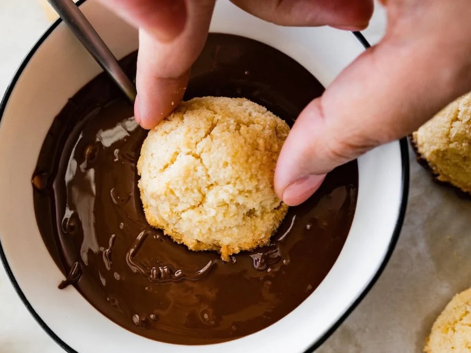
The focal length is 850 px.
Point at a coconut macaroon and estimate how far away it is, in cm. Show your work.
Pixel: (213, 174)
Opposite edges: (208, 249), (220, 98)
Apparent size = √((220 − 208)² + (249 − 98)²) = 151 px
Physical size ≈ 4.6 cm
Distance from the camera = focal length × physical size / apparent size = 850 × 4.6 / 151 = 25.9 cm
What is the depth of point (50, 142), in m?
0.277
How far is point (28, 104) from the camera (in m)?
0.267
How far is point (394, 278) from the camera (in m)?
0.304
